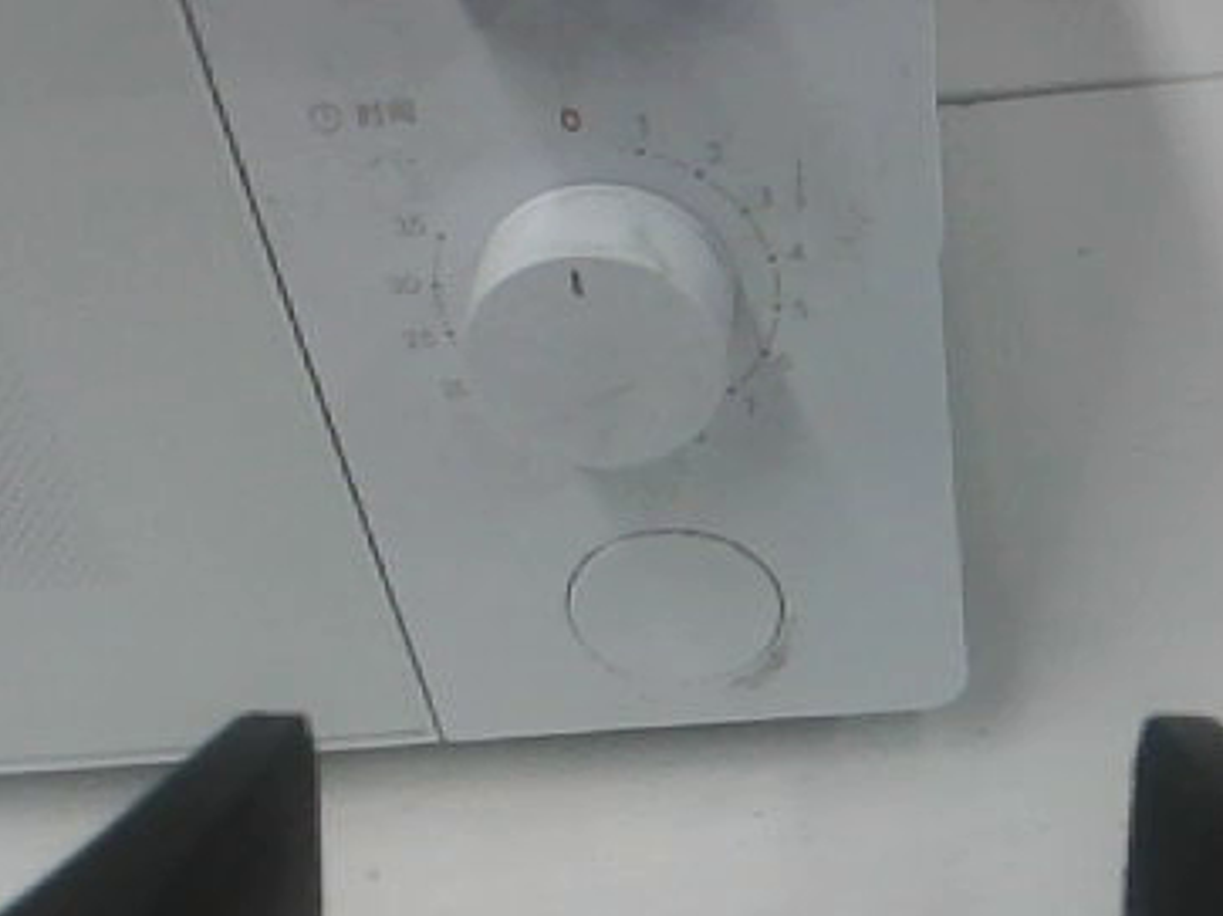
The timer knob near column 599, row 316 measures 0.035 m across.
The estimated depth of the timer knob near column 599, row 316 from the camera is 0.220 m.
